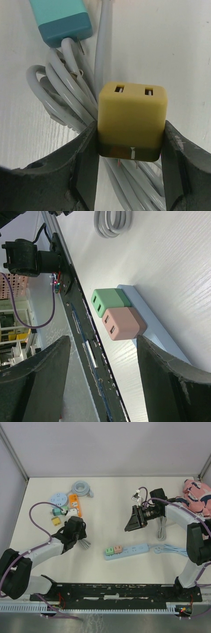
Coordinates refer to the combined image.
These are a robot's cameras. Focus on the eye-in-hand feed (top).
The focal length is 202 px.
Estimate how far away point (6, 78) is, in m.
0.178
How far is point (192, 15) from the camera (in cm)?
20.3
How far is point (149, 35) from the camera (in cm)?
19.7
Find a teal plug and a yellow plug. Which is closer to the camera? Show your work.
Teal plug: pixel (58, 13), depth: about 15.9 cm
Yellow plug: pixel (132, 115), depth: about 11.6 cm
Depths: 11.6 < 15.9
Answer: yellow plug
